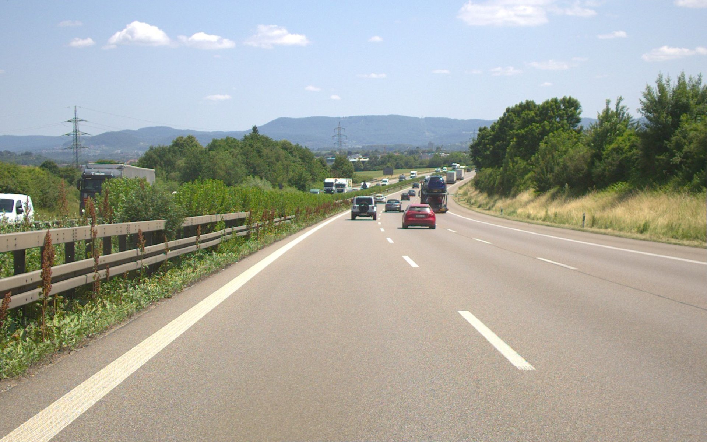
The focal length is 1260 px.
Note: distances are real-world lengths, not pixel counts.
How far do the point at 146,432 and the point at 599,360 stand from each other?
18.4 ft

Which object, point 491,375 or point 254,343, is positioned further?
point 254,343

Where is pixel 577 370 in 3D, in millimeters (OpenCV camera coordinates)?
(2092, 1414, 11674)

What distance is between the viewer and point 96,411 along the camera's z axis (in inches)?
361

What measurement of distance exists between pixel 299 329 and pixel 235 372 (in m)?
3.83

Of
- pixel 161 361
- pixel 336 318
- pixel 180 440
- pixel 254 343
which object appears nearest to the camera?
pixel 180 440

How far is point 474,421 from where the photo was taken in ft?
29.2

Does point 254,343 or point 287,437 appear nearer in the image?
point 287,437

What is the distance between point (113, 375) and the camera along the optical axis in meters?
11.1

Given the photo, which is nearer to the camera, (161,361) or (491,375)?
(491,375)

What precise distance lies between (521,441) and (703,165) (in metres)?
72.5

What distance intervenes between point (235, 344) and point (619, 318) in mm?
5974

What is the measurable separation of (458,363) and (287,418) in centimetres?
345

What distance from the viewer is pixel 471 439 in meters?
8.31

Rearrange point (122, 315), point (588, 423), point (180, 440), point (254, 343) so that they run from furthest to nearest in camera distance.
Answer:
point (122, 315)
point (254, 343)
point (588, 423)
point (180, 440)

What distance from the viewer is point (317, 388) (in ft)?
34.2

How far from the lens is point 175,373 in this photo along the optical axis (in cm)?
1119

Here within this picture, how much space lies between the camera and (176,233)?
79.8 feet

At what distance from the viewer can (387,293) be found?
20.9m

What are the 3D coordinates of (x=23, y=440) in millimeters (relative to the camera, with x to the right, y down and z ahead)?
(-2084, 1414, 8014)

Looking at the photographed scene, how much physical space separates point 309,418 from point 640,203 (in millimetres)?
71479

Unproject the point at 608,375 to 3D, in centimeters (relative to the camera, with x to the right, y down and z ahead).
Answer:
(231, 142, 1131)

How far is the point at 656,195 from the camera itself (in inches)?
3025
